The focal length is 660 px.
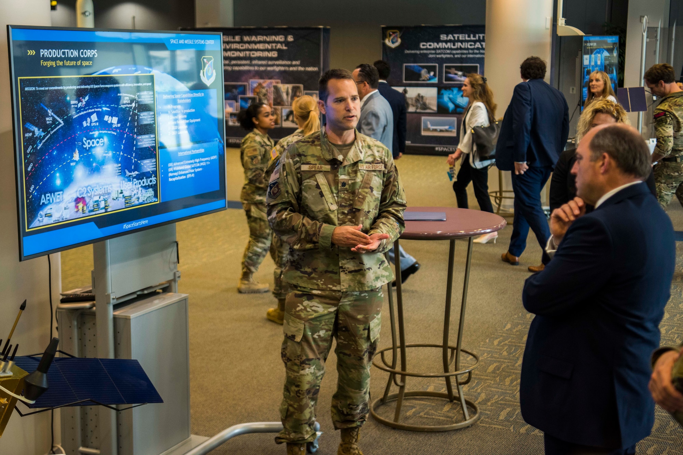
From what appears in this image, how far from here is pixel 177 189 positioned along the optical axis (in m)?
2.61

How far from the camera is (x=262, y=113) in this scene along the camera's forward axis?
4852 mm

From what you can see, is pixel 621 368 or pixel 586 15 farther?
pixel 586 15

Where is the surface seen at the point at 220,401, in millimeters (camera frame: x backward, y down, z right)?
(-3393, 894, -622)

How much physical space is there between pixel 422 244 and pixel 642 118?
4.60m

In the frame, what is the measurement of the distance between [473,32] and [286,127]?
194 inches

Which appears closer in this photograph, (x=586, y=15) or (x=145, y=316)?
(x=145, y=316)

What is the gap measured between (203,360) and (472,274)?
259cm

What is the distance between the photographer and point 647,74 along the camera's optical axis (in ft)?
18.5

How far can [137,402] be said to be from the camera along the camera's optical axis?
69.9 inches

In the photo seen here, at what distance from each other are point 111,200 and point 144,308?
49cm

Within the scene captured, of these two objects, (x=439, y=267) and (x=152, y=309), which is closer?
(x=152, y=309)

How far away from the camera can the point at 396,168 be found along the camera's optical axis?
8.93 ft

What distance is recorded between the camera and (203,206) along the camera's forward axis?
2.75 meters

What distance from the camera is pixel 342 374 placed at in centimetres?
264

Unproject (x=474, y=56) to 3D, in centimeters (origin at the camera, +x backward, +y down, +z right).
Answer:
(-1265, -327, 255)

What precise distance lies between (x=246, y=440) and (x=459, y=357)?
1.11 meters

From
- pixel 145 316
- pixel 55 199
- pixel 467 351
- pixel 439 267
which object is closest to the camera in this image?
pixel 55 199

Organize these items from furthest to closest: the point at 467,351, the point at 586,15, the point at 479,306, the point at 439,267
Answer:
the point at 586,15
the point at 439,267
the point at 479,306
the point at 467,351

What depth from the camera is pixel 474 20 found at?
13.9 metres

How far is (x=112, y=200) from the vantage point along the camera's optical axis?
91.9 inches

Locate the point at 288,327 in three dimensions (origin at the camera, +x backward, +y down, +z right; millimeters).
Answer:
(-2529, 383, -204)

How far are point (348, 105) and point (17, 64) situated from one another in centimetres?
112
